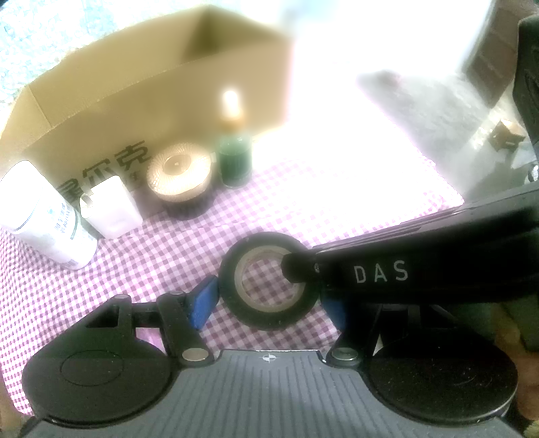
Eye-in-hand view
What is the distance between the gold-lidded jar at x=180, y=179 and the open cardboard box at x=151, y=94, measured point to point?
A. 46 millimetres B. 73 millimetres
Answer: B
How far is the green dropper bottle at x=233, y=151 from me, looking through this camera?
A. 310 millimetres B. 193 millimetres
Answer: B
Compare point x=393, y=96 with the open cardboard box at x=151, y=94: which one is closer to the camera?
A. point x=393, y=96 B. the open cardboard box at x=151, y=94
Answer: B
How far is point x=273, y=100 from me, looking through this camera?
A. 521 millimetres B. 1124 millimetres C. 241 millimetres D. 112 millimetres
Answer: C
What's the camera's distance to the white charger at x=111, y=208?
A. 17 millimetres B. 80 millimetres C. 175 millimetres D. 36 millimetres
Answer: C
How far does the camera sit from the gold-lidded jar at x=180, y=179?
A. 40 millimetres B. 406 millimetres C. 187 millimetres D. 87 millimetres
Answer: C
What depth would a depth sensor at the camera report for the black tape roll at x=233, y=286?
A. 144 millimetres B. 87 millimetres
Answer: A
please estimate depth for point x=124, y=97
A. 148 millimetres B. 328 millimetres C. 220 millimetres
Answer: A
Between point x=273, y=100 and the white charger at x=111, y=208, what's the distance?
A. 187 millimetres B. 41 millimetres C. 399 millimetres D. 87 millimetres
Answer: A
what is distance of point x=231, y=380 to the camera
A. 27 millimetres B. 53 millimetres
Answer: B
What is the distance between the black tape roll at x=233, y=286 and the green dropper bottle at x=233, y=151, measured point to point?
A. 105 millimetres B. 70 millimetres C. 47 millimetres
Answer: A
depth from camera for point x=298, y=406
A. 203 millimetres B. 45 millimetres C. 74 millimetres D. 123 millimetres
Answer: B
